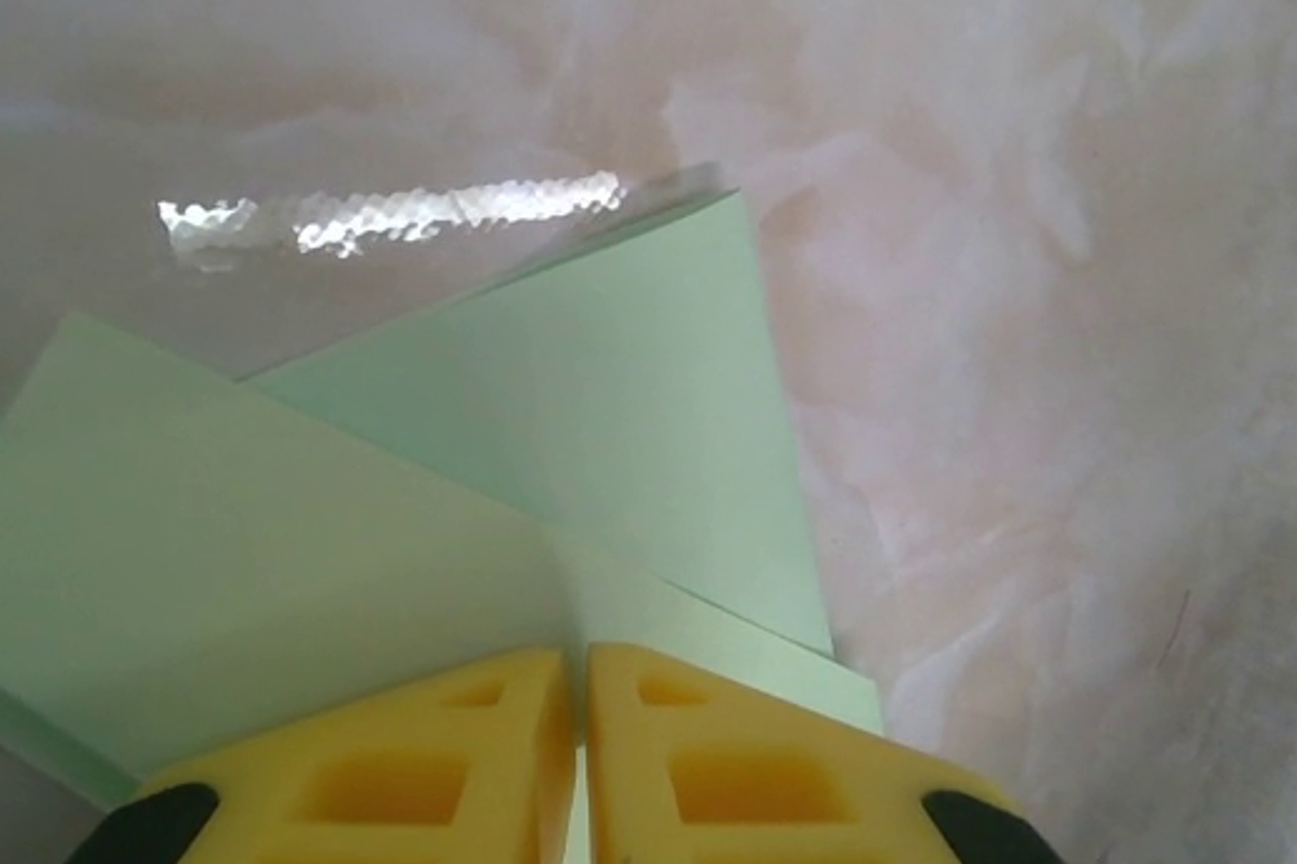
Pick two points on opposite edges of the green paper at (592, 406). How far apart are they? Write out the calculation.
Real size ~ 3.2 cm
Edges: (540, 517), (686, 206)
Apparent size = sqrt((686 - 540)**2 + (517 - 206)**2) = 344 px
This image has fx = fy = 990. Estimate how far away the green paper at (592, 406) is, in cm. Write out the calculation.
Depth = focal length * real size / apparent size = 990 * 3.2 / 344 = 9.2 cm
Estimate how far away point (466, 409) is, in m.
0.087
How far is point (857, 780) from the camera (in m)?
0.065
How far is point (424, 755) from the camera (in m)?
0.070
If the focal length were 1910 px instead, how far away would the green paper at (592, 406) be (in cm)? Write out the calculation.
Depth = focal length * real size / apparent size = 1910 * 3.2 / 344 = 17.8 cm
